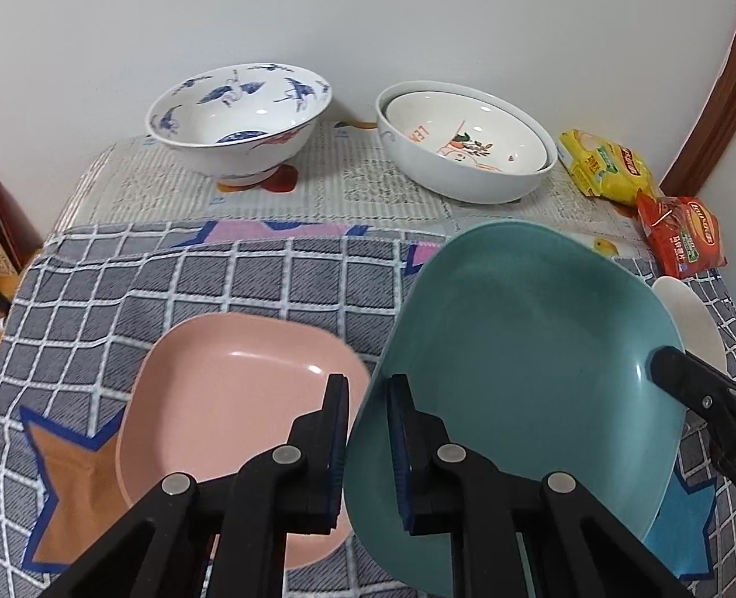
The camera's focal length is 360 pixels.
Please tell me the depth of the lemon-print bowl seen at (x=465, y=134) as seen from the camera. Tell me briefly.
Estimated at 39.6 centimeters.
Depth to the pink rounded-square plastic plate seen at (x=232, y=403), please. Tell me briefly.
That's 20.5 centimeters.
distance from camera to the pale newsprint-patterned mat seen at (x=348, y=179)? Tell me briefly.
34.5 centimeters, roughly.
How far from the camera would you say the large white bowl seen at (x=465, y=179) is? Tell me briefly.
About 28.7 centimeters.
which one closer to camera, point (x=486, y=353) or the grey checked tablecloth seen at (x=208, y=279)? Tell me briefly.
Point (x=486, y=353) is nearer.
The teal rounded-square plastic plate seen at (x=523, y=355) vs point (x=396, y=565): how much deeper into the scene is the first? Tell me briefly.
It's 4.7 centimeters farther away.
